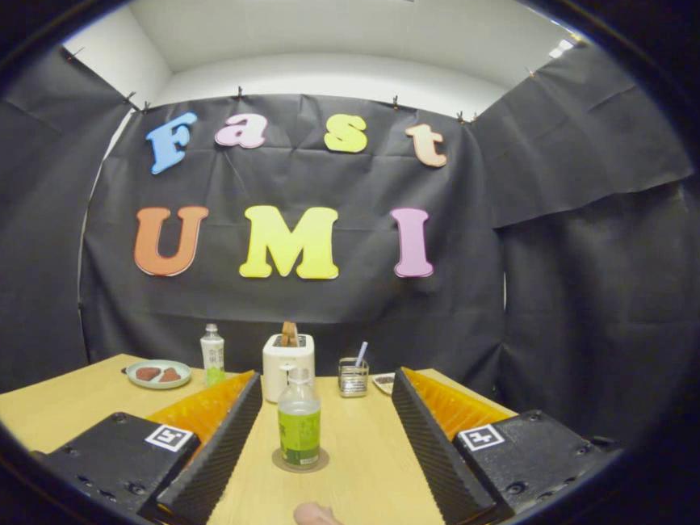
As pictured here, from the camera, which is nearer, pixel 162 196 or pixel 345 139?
pixel 162 196

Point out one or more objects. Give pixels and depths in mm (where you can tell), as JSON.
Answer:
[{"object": "clear glass cup", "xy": [353, 378]}, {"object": "small clear bottle", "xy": [299, 420]}, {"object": "plate", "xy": [158, 374], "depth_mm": 523}, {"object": "small dish", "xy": [383, 383], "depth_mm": 676}, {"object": "wooden table", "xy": [363, 483]}, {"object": "white toaster", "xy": [288, 365]}]

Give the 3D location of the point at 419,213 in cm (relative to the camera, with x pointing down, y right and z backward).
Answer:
(-22.6, 28.2, -101.1)

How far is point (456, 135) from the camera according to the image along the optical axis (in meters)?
1.14

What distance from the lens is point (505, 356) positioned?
943mm

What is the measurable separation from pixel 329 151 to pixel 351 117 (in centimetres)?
27.5

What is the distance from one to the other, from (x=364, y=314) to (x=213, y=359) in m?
0.53

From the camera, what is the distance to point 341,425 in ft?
1.46

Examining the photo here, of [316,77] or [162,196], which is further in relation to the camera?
[316,77]

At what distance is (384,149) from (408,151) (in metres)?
0.12

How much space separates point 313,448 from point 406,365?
0.69m

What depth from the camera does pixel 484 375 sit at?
37.46 inches

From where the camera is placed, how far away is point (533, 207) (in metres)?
0.85

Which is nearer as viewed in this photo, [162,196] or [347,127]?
[162,196]

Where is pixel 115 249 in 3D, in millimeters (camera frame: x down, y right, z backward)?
(-68, -909, -703)

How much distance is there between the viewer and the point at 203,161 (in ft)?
2.81

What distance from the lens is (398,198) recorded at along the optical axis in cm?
101.2

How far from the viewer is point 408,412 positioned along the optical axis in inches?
4.17
